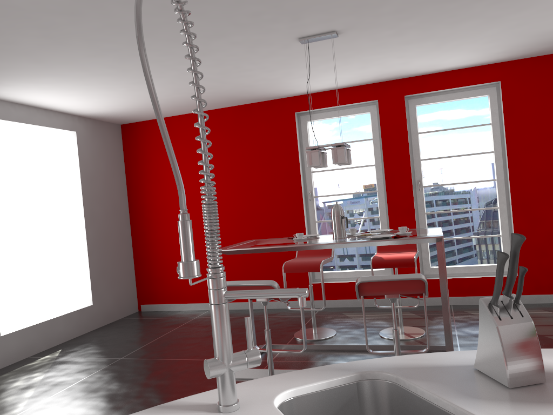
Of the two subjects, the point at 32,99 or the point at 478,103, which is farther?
the point at 478,103

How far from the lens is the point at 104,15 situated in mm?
3026

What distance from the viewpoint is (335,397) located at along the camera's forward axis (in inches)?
45.9

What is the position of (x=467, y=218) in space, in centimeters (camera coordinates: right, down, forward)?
(216, 12, 541)

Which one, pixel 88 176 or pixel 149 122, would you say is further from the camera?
pixel 149 122

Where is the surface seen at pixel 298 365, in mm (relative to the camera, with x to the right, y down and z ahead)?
(181, 1274, 3861)

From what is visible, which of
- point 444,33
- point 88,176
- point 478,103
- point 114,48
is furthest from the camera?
point 88,176

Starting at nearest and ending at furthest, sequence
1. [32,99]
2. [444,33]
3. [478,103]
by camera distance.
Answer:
[444,33] < [32,99] < [478,103]

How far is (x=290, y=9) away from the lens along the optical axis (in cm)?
320

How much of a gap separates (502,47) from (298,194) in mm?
2676

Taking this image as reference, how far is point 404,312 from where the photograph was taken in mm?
5257

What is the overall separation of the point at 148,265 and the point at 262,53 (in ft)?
12.0

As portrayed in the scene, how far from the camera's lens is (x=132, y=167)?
6.60 metres

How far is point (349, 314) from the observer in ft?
17.7

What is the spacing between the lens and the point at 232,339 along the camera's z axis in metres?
4.81

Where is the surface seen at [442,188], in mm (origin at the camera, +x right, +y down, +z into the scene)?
(1899, -213, 5477)

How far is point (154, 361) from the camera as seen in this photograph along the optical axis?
4.33 meters

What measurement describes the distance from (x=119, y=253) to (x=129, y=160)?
1275 mm

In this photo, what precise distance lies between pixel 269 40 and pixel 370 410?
3.18m

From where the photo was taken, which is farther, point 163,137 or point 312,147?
point 312,147

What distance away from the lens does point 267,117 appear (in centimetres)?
597

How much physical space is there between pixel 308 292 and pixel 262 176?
5066 mm

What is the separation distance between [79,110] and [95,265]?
1866mm
